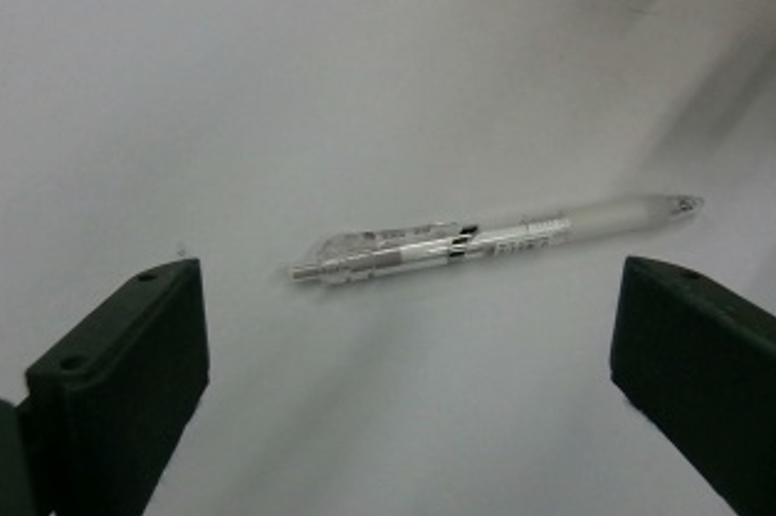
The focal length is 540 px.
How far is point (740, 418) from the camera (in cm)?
7.2
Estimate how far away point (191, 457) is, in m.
0.16
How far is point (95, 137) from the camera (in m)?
0.19
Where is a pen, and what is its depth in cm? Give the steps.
Location: (354, 255)
Opposite edges: (291, 267), (690, 197)
Size in pixels = sqrt((690 - 291)^2 + (267 - 197)^2) = 405 px
True size: about 14.4 cm
Depth = focal length * true size / size in pixels = 540 * 14.4 / 405 = 19.2 cm
